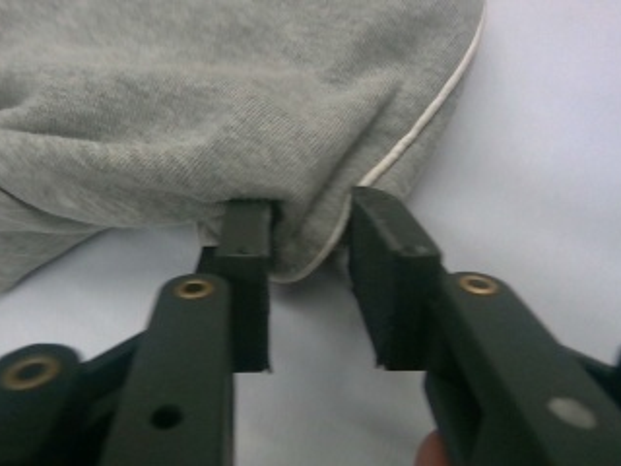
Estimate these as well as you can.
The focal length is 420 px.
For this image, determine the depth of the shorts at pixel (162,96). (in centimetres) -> 12.6 centimetres.
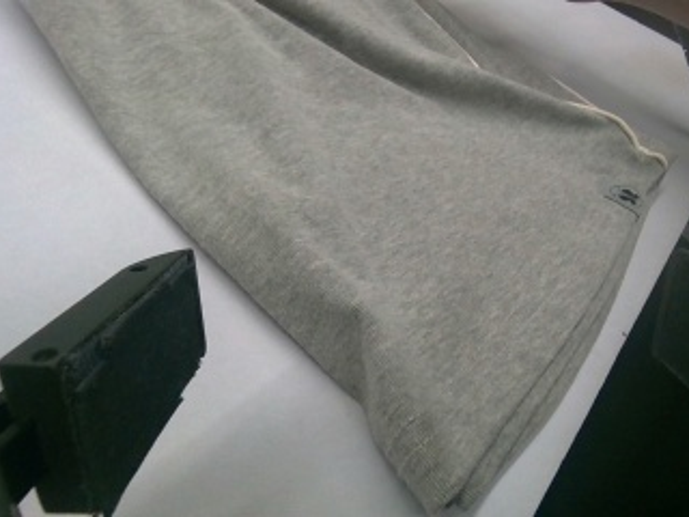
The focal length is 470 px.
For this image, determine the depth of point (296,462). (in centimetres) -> 11.9 centimetres.
